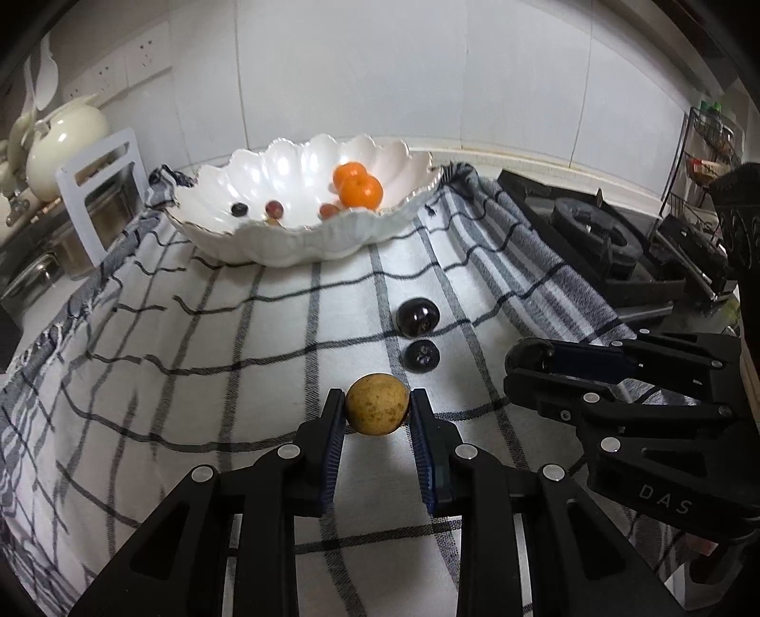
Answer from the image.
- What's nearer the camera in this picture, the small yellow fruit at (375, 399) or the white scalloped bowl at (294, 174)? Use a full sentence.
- Between the white scalloped bowl at (294, 174) and the small yellow fruit at (375, 399), the nearer to the camera turns out to be the small yellow fruit.
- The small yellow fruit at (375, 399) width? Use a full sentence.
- Width-wise, the small yellow fruit at (375, 399) comes in at 2.4 cm.
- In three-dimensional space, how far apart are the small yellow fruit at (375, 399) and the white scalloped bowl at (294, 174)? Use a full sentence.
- Measured in 3D, the distance from the small yellow fruit at (375, 399) to the white scalloped bowl at (294, 174) is 35.5 cm.
